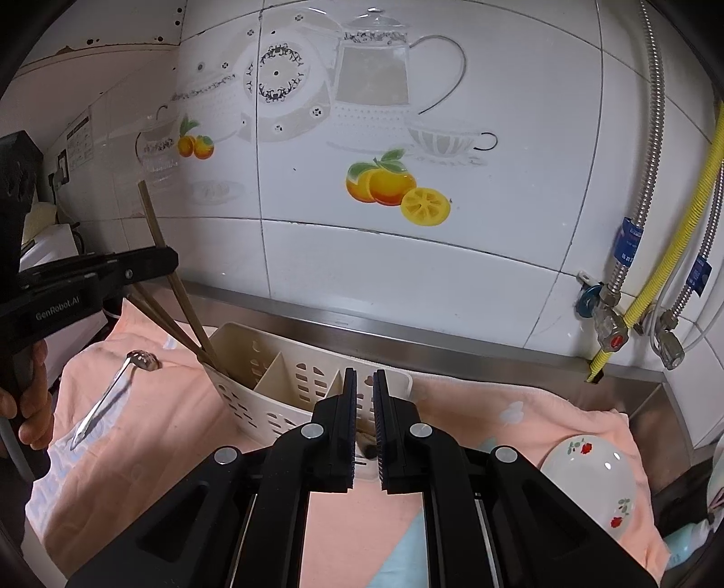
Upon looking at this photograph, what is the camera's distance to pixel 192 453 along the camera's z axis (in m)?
0.271

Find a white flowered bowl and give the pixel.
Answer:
(588, 475)

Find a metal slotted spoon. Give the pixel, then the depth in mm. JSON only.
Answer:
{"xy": [141, 359], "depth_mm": 340}

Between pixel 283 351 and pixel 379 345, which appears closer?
pixel 283 351

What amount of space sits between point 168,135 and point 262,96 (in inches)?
6.04

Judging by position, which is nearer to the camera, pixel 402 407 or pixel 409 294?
pixel 402 407

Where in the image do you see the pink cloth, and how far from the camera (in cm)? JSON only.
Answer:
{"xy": [159, 430], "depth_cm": 28.3}

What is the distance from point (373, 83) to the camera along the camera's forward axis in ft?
0.596

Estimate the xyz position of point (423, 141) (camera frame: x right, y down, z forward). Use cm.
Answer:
(5.4, -14.3, 20.5)

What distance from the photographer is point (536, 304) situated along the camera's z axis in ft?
0.868

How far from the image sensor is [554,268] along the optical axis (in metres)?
0.235

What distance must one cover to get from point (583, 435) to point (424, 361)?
0.270m

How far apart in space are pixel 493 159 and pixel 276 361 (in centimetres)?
27.8

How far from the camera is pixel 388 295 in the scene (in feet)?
1.008

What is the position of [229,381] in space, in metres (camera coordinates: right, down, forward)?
(-0.114, 0.064, 0.217)

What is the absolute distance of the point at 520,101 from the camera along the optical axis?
157 millimetres

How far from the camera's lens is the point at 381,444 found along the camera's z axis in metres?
0.078

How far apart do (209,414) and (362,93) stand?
0.413 metres

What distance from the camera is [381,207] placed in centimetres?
25.1

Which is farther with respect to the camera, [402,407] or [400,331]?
[400,331]
